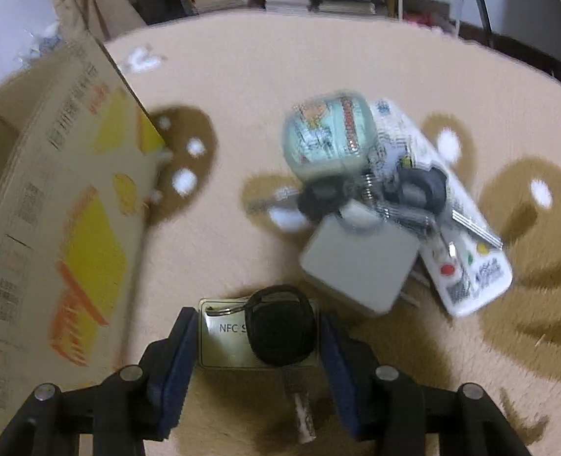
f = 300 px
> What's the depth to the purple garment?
I can't answer that: there isn't a purple garment in the photo.
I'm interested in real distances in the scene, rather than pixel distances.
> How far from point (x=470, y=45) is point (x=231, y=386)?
37.5 centimeters
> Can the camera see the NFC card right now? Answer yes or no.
yes
